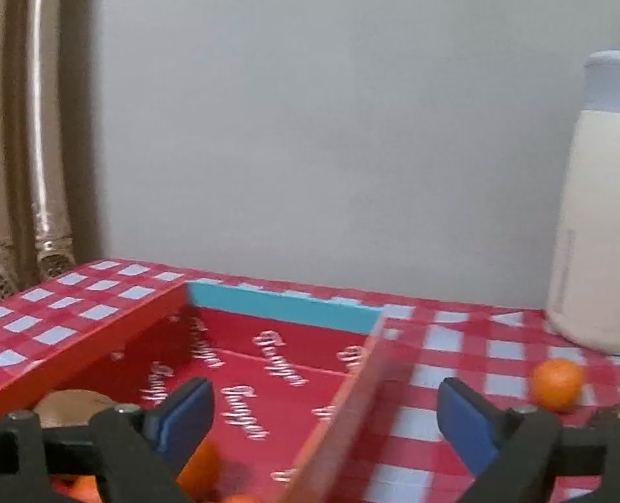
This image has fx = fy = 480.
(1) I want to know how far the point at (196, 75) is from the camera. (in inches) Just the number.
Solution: 23.5
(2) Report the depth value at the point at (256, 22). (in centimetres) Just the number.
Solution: 55.3
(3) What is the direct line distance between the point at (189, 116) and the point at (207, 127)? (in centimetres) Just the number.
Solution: 3.3
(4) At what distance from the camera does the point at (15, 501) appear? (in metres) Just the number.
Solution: 0.054
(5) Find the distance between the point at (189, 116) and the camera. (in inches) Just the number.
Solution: 24.2
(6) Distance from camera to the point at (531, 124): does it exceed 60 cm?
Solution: nope
